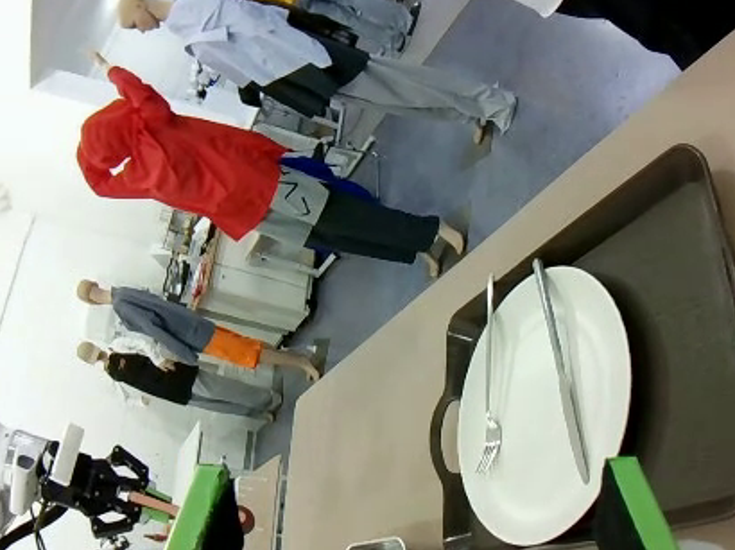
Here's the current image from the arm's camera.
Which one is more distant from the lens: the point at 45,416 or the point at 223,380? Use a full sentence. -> Of the two, the point at 45,416 and the point at 223,380, the farther is the point at 223,380.
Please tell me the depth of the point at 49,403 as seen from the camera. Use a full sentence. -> Measured from the camera, the point at 49,403 is 475cm away.
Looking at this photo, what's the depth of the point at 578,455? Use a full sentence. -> The point at 578,455 sits 50cm from the camera.
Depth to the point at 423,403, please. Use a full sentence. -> The range from the camera to the point at 423,403 is 83cm.
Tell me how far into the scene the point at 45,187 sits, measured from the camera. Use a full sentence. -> The range from the camera to the point at 45,187 is 506cm.
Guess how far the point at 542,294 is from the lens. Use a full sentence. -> From where the picture was taken, the point at 542,294 is about 59cm away.
